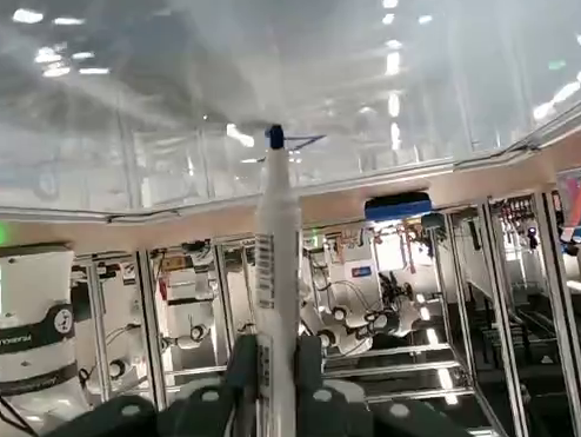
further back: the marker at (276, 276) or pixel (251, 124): pixel (251, 124)
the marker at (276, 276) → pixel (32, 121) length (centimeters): 8.4
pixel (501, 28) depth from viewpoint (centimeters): 11.1
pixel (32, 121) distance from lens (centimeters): 13.3
